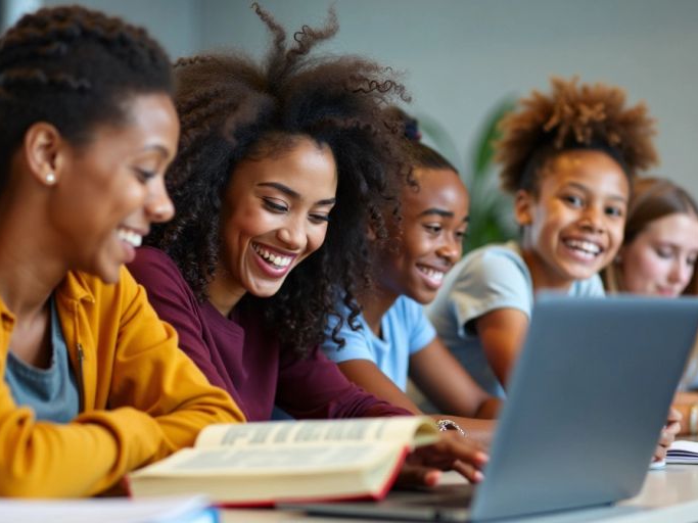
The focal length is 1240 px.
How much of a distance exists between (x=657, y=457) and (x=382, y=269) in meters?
0.81

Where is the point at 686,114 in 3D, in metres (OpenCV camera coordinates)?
(1.46, -0.64, 5.36)

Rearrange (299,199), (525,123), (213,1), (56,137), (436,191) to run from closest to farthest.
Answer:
(56,137), (299,199), (436,191), (525,123), (213,1)

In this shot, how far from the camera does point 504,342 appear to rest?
8.35ft

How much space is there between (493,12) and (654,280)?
2917 mm

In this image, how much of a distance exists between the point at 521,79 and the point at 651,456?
14.9 ft

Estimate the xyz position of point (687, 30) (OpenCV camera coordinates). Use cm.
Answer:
(147, -101, 537)

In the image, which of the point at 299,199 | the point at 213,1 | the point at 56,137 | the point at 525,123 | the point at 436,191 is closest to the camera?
the point at 56,137

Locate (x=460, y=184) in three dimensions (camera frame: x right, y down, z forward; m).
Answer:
(0.22, -0.15, 2.44)

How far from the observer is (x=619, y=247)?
3.15 meters

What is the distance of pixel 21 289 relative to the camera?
1.36 meters

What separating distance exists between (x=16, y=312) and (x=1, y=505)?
16.7 inches

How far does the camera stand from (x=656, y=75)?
5.42 metres

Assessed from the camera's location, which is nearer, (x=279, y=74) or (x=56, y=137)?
(x=56, y=137)

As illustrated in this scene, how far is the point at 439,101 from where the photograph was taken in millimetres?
5907

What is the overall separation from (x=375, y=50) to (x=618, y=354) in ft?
16.6

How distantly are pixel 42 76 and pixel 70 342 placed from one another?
322mm

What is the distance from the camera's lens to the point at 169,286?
1.70m

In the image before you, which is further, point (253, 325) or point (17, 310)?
point (253, 325)

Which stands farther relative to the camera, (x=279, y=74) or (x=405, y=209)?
(x=405, y=209)

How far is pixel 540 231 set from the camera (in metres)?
2.79

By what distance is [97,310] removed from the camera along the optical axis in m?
1.46

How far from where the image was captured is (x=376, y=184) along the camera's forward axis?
6.49ft
